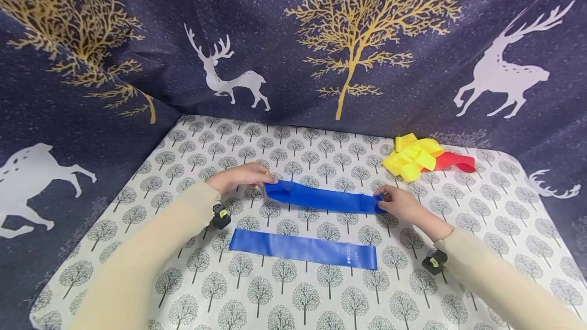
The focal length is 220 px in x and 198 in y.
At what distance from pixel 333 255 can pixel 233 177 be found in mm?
267

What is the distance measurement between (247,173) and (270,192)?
6.7 centimetres

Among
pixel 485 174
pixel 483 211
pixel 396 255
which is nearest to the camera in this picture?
pixel 396 255

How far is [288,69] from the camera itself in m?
0.480

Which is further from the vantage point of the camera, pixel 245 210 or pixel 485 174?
pixel 485 174

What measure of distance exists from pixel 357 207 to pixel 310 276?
0.629 ft

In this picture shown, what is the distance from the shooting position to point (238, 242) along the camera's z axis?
1.479 feet

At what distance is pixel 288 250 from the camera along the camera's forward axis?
1.444 ft

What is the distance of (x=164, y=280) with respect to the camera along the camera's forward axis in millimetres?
408

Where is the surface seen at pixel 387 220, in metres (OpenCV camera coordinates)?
(0.207, 0.139, 0.482)

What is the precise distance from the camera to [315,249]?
44.5cm

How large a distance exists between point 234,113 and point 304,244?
45.6 centimetres

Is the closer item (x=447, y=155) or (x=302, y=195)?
(x=302, y=195)

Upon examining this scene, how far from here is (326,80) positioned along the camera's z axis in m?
0.508

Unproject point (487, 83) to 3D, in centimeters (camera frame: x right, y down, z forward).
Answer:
(42.4, -20.0, 47.4)

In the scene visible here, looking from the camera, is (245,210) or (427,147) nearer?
(245,210)

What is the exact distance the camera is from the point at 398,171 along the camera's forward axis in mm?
537

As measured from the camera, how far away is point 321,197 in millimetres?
517

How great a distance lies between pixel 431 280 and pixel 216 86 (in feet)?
2.111

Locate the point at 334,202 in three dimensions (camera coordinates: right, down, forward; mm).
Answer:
(93, 98, 507)

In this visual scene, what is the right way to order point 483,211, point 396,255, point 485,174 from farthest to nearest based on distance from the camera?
point 485,174
point 483,211
point 396,255

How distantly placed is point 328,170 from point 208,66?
1.292 ft

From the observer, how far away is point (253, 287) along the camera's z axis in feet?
1.305
